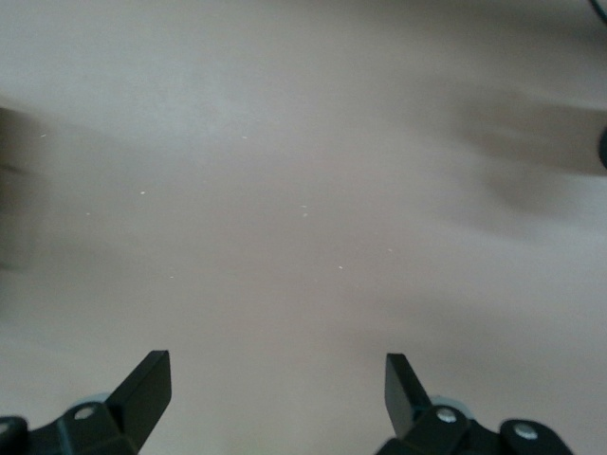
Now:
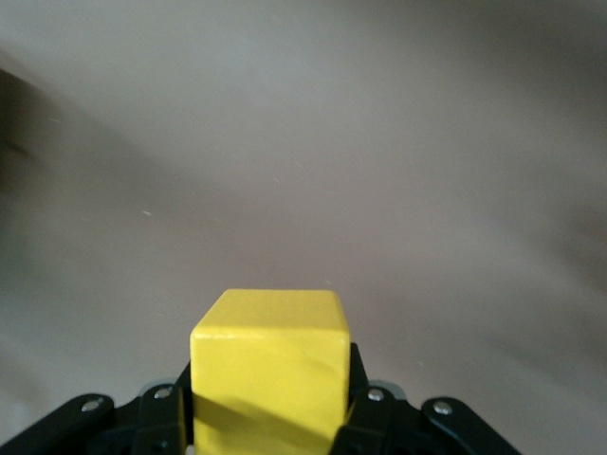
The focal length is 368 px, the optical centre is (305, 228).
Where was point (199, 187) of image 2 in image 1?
[182, 158]
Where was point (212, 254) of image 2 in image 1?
[205, 210]
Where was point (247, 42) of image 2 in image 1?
[194, 36]
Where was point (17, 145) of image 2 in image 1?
[12, 166]
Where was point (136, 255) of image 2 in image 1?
[139, 231]
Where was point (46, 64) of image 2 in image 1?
[27, 91]
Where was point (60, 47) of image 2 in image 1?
[36, 75]
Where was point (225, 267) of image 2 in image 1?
[218, 218]
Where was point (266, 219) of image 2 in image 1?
[241, 169]
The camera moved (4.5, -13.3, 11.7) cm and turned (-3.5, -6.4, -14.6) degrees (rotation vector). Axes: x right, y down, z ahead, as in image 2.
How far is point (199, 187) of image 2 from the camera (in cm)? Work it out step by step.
Same point in image 1: (182, 158)
Lens distortion: small
With the camera's turn undone = (182, 158) rotated by (3.5, 6.4, 14.6) degrees = (248, 113)
Parallax in y = 113 - 187 = -74 px
Pixels from centre = 113 - 228 = -115 px
Depth = (focal length × move down - pixels from centre × move ahead) / parallax = (368 × (-13.3) - (-115) × 11.7) / (-74) = (-4894.4 - (-1345.5)) / (-74) = -3548.9 / (-74) = 48.0 cm
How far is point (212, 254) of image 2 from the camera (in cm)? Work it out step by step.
Same point in image 1: (205, 210)
Lens distortion: small
With the camera's turn undone = (205, 210) rotated by (3.5, 6.4, 14.6) degrees = (257, 169)
Parallax in y = 169 - 254 = -85 px
Pixels from centre = 169 - 228 = -59 px
Depth = (focal length × move down - pixels from centre × move ahead) / parallax = (368 × (-13.3) - (-59) × 11.7) / (-85) = (-4894.4 - (-690.3)) / (-85) = -4204.1 / (-85) = 49.5 cm
